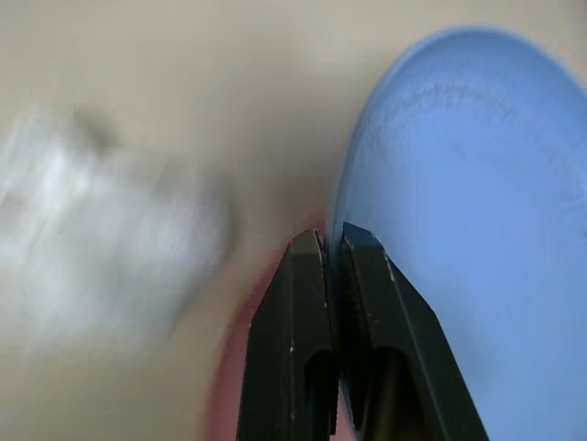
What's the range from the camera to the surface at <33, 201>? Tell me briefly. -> Depth: 127 millimetres.
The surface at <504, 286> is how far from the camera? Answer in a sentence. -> It's 148 millimetres away.
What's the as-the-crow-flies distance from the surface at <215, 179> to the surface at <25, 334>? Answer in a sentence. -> The distance is about 92 millimetres.
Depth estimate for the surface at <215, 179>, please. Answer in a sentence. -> I'd say 166 millimetres.
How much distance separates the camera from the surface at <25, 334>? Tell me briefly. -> 123 millimetres.
